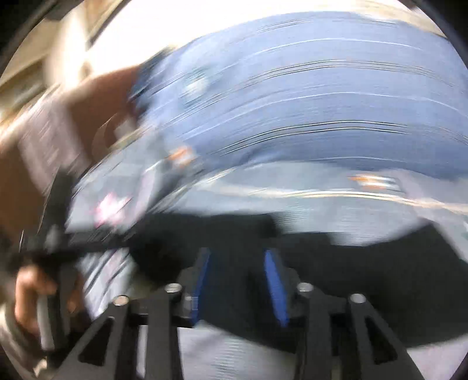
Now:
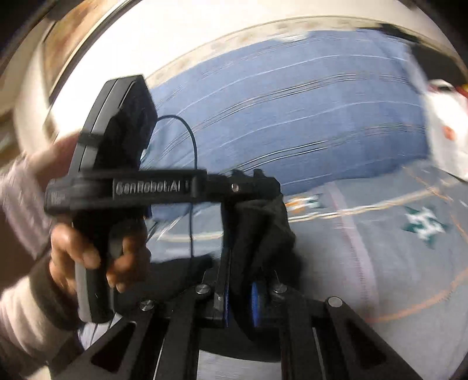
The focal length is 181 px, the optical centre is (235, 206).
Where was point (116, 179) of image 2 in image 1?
moved
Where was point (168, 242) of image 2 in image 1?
[216, 194]
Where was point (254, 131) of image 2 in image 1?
[335, 93]
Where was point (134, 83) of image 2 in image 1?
moved
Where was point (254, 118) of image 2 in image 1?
[337, 80]
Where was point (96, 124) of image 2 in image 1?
moved
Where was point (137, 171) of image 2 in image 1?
moved
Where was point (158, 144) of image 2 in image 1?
[221, 86]
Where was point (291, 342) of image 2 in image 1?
on the gripper
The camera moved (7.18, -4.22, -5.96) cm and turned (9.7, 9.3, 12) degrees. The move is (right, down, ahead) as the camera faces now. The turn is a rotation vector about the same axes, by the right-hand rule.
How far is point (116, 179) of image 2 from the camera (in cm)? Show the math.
Same point in image 1: it moved, so can't triangulate
Depth by eye: about 7.8 cm
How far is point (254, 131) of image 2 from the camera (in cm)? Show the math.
Same point in image 1: (335, 93)
Lens distortion: too large to triangulate
Depth by eye: about 42.9 cm
